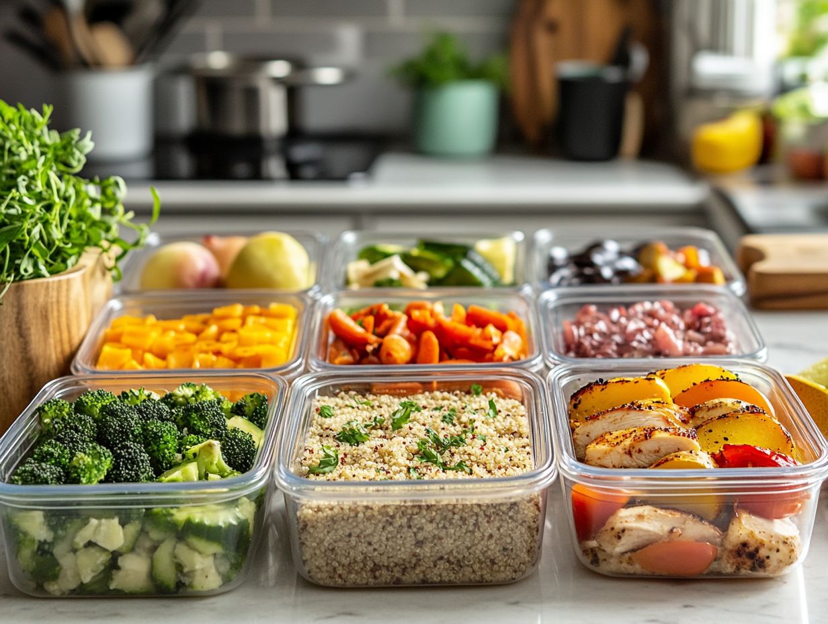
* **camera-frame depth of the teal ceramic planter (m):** 2.0
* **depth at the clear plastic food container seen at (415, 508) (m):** 0.9
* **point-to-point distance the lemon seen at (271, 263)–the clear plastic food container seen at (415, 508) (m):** 0.4
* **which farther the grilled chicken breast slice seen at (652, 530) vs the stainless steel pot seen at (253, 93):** stainless steel pot
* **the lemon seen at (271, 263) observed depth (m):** 1.3
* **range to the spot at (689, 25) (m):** 2.0
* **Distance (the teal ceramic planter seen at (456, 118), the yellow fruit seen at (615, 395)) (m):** 1.1
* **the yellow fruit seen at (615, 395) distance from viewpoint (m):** 1.0
